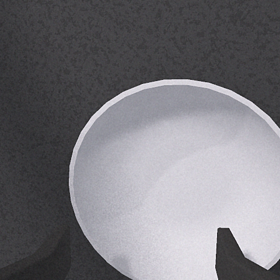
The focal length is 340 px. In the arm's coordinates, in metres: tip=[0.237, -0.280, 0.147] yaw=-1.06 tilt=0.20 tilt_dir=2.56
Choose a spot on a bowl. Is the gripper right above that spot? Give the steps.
Bowl: at (184, 181)
Spot straight below the gripper: (167, 190)
Error right in the image ≈ 0.011 m
Error up in the image ≈ 0.009 m
Image right, in the arm's axes = (cos(yaw), sin(yaw)) = (cos(-1.06), sin(-1.06)) = (0.489, -0.872)
Image up, in the arm's axes = (-sin(yaw), cos(yaw)) = (0.872, 0.489)
Move = error right * image right + error up * image up = 0.011 * (0.489, -0.872) + 0.009 * (0.872, 0.489) = (0.013, -0.005) m
New position = tip + move = (0.237, -0.280) + (0.013, -0.005) = (0.250, -0.285) m
Length of the move = sqrt(0.013^2 + (-0.005)^2) = 0.014 m
Lined up (within 0.02 m)? 0.014 < 0.02, so yes
